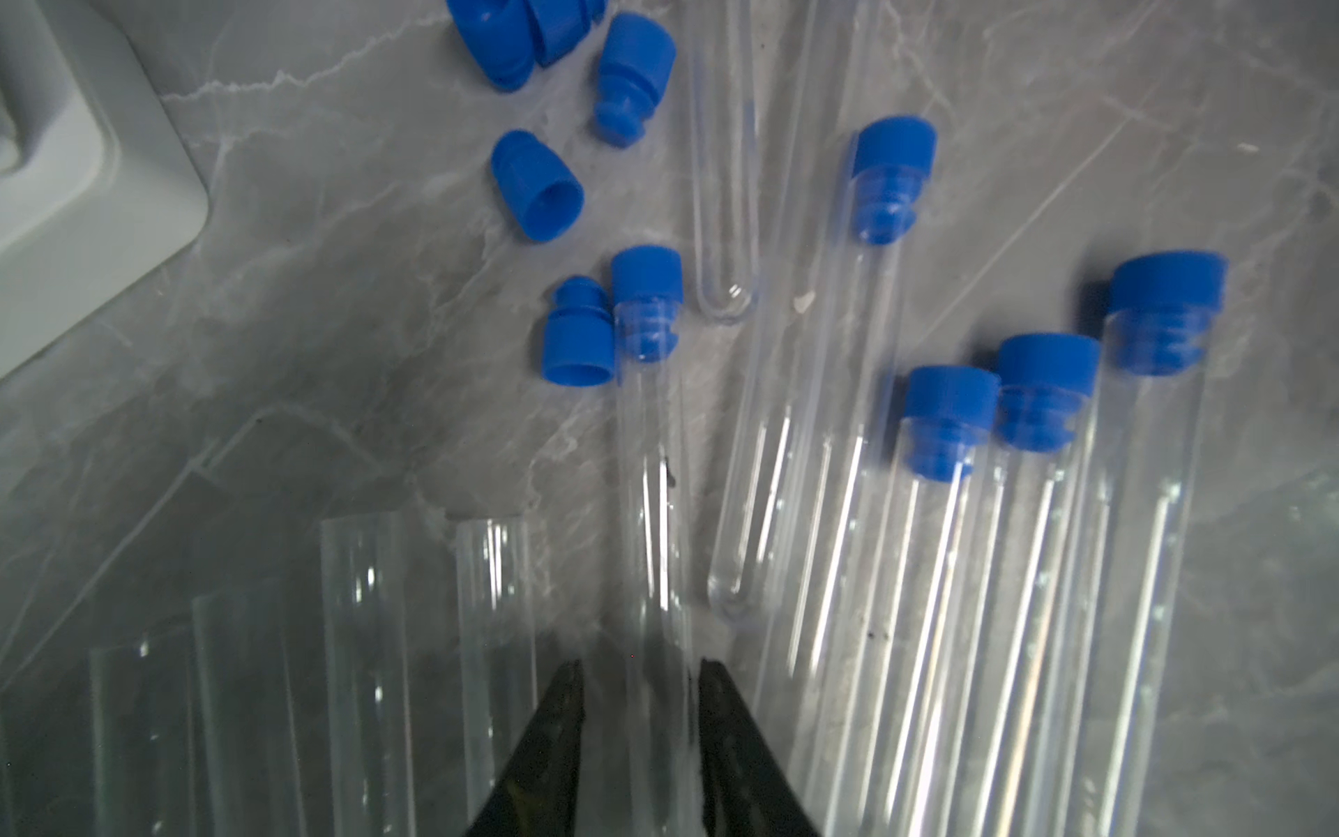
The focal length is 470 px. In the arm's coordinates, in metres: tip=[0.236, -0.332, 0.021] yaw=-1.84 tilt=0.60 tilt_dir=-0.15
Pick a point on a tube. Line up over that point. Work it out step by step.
Tube: pixel (648, 268)
Going straight down, the gripper lands at: (653, 670)
Error right in the image ≈ 0.001 m
Error up in the image ≈ 0.080 m
Image right, in the arm's axes = (cos(yaw), sin(yaw)) = (cos(-1.84), sin(-1.84)) = (-0.266, -0.964)
Image up, in the arm's axes = (-sin(yaw), cos(yaw)) = (0.964, -0.266)
Move = error right × image right + error up × image up = 0.001 × (-0.266, -0.964) + 0.080 × (0.964, -0.266) = (0.077, -0.022) m
New position = tip + move = (0.236, -0.332) + (0.077, -0.022) = (0.313, -0.354) m
Distance to move = √(0.077² + (-0.022)²) = 0.080 m
Lined up to begin with (within 0.02 m)? 0.080 ≥ 0.02, so no
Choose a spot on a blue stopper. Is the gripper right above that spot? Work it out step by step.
Blue stopper: pixel (541, 190)
Going straight down, the gripper lands at: (653, 670)
Error right in the image ≈ -0.021 m
Error up in the image ≈ 0.096 m
Image right, in the arm's axes = (cos(yaw), sin(yaw)) = (cos(-1.84), sin(-1.84)) = (-0.266, -0.964)
Image up, in the arm's axes = (-sin(yaw), cos(yaw)) = (0.964, -0.266)
Move = error right × image right + error up × image up = -0.021 × (-0.266, -0.964) + 0.096 × (0.964, -0.266) = (0.098, -0.005) m
New position = tip + move = (0.236, -0.332) + (0.098, -0.005) = (0.334, -0.337) m
Distance to move = √(0.098² + (-0.005)²) = 0.098 m
Lined up (within 0.02 m)? 0.098 ≥ 0.02, so no
